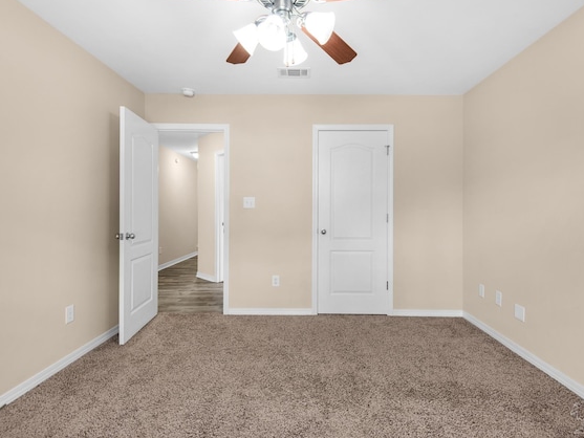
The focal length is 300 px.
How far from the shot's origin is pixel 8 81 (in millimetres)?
1835

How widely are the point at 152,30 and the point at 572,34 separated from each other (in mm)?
2805

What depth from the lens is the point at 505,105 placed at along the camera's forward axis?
2.49 metres

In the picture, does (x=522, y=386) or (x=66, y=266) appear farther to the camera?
(x=66, y=266)

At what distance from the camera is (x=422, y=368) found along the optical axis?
2152 millimetres

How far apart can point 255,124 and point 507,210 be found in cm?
255

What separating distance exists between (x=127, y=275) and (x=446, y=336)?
2882 millimetres

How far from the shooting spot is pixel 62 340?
2.24m

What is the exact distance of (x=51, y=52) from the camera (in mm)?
2125

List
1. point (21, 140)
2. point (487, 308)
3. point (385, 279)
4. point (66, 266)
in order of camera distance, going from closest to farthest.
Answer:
point (21, 140) → point (66, 266) → point (487, 308) → point (385, 279)

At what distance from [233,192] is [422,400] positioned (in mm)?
2487

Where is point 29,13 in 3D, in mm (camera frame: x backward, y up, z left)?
(-1962, 1315, 1668)

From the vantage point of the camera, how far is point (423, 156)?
3.19m

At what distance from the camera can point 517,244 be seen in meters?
2.37

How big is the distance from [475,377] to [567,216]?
48.9 inches

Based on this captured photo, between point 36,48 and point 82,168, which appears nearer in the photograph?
point 36,48

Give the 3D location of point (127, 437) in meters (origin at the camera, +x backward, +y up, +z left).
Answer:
(-1.54, -1.10, 0.83)

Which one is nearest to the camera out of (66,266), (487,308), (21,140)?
(21,140)

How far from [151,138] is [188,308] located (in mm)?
1951

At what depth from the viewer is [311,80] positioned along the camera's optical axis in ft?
9.42

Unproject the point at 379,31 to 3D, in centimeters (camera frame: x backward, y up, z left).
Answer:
(-209, 132, -62)

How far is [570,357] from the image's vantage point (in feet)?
6.19

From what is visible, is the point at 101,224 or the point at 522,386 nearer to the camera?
the point at 522,386
